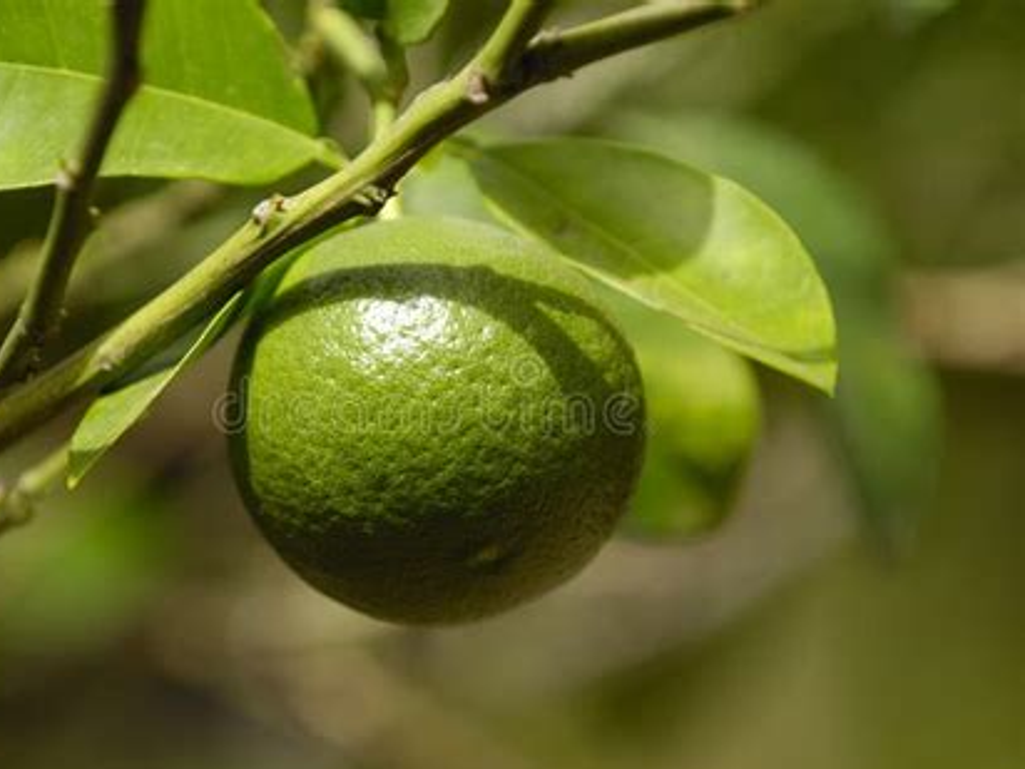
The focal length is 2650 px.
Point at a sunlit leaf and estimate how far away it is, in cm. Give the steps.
Location: (672, 245)
Endpoints: (476, 148), (834, 334)
Size in the image = sqrt((834 - 476)^2 + (334 - 148)^2) = 403 px
Actual size: about 5.8 cm
Distance from the camera = focal length * actual size / size in the image = 2650 * 5.8 / 403 = 38.1 cm
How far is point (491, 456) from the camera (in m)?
0.35
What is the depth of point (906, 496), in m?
0.52
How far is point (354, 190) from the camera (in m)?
0.34
